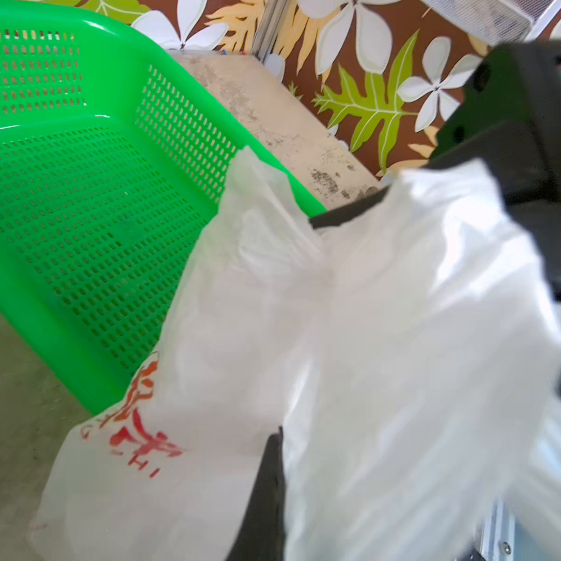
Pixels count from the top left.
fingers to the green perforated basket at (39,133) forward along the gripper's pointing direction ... 29.9 cm.
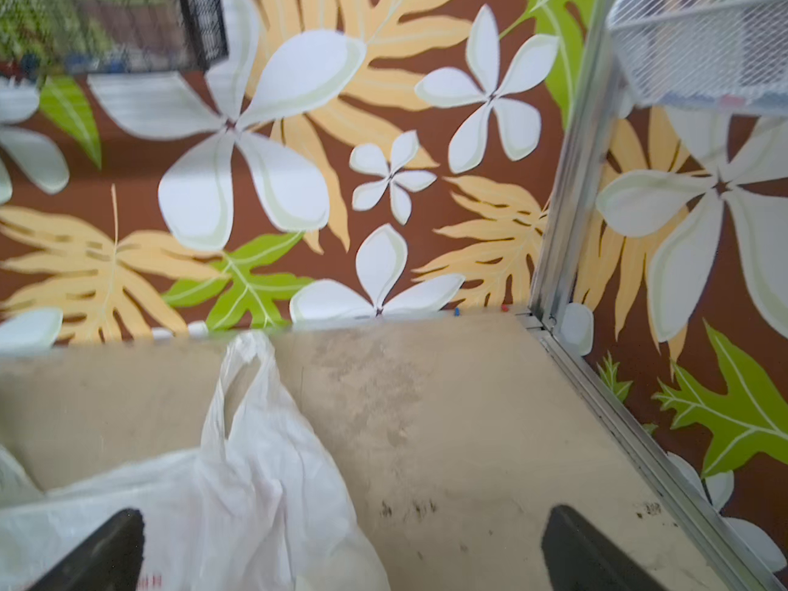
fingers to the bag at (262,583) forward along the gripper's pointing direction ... 8.5 cm.
